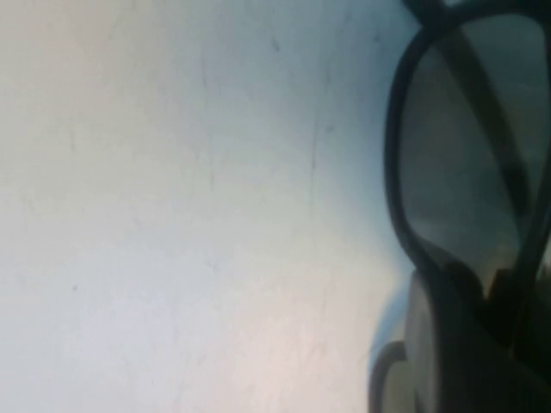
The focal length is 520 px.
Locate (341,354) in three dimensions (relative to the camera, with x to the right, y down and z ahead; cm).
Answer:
(2.0, 4.0, 15.4)

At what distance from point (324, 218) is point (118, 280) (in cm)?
6.2

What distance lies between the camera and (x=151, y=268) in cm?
15.1

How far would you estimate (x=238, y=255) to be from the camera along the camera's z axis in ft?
0.485

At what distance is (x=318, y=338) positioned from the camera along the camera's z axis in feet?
0.504

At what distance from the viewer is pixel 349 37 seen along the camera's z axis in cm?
13.0

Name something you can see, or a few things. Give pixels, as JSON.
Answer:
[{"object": "lens", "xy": [466, 163]}]

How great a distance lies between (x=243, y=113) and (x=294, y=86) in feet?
0.049

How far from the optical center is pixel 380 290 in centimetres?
14.8

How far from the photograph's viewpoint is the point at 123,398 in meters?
0.163

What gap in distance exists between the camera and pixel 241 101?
0.444ft

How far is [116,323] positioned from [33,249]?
0.032m

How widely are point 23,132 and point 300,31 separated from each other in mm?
78

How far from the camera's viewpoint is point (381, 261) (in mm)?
145

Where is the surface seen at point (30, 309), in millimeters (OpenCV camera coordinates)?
(-72, 27, 156)
